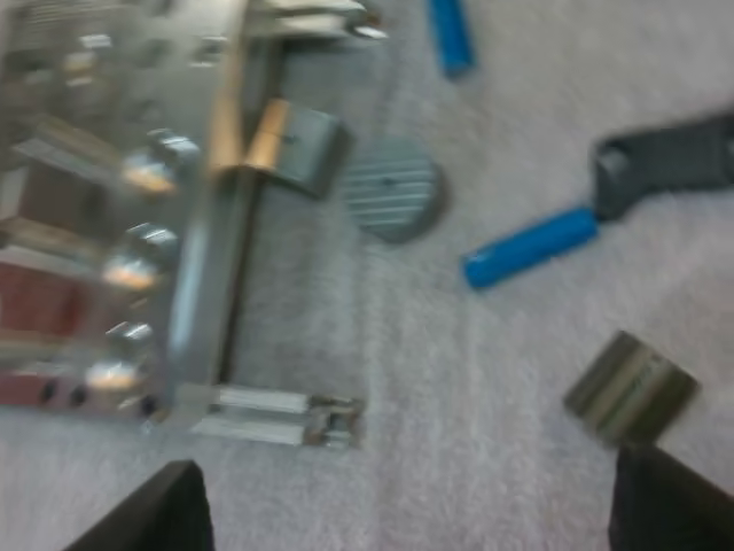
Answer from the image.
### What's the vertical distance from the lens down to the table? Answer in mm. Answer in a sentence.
The lens's height over the table is 336 mm.

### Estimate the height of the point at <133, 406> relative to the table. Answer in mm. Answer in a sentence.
Measured up from the table, the point at <133, 406> is at 57 mm.

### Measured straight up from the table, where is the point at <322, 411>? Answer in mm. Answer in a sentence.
Relative to the table, the height of the point at <322, 411> is 17 mm.

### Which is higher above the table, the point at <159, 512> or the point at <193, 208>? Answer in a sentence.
Of the point at <159, 512> and the point at <193, 208>, the point at <159, 512> is higher.

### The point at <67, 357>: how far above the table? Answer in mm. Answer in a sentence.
Measured up from the table, the point at <67, 357> is at 57 mm.

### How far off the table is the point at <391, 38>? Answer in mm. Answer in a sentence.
The point at <391, 38> is 0 mm above the table.

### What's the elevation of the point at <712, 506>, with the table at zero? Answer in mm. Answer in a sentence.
Relative to the table, the height of the point at <712, 506> is 250 mm.

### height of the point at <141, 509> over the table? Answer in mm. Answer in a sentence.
Measured up from the table, the point at <141, 509> is at 266 mm.

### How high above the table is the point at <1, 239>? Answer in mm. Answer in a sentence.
Measured up from the table, the point at <1, 239> is at 101 mm.

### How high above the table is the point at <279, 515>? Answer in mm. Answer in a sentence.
The point at <279, 515> is 0 mm above the table.

